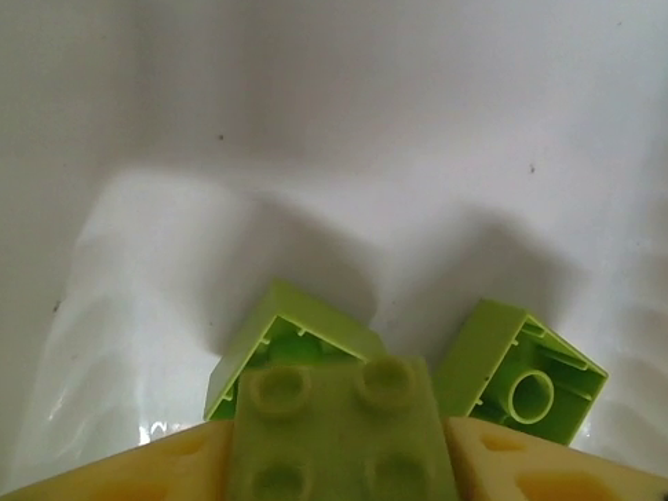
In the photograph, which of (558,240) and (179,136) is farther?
(558,240)

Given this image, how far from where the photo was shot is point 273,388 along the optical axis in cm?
8.7

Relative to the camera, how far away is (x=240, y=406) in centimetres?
8.5

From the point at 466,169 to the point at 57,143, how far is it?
9.6 cm

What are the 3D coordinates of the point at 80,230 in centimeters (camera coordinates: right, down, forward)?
(-6.0, -0.5, 12.5)

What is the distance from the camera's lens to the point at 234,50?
0.382ft

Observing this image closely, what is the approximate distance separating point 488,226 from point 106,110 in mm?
96

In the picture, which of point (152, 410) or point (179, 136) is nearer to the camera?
point (179, 136)

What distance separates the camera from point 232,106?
0.120 m

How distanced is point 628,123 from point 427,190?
5.4cm

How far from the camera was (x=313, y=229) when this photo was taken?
0.132 meters

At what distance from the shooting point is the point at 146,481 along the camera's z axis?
7.1 centimetres

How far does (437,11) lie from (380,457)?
0.094 metres

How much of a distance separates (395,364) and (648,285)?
97 millimetres

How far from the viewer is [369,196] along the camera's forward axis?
0.132 m

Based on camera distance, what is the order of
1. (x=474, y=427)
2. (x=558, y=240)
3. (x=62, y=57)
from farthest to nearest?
(x=558, y=240)
(x=62, y=57)
(x=474, y=427)

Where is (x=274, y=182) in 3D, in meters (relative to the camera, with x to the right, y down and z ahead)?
(-0.014, -0.016, 0.127)

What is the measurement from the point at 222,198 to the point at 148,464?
0.068m

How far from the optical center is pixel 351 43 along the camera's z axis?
0.119m

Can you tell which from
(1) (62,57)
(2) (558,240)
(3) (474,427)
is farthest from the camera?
(2) (558,240)

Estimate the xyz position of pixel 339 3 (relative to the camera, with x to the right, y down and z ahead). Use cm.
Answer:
(0.1, -5.4, 11.6)

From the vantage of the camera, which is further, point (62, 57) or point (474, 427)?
point (62, 57)

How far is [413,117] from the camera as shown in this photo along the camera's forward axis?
127 millimetres
